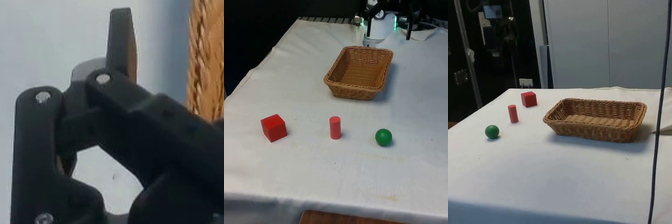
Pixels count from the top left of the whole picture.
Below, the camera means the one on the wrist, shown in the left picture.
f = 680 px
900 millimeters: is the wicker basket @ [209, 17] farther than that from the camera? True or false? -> false
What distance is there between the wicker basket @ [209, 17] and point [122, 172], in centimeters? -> 21.8 centimeters
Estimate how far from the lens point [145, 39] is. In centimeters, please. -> 55.0 centimeters
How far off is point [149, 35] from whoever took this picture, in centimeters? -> 54.7 centimeters
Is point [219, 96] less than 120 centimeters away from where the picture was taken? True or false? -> true
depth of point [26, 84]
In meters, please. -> 0.580 meters
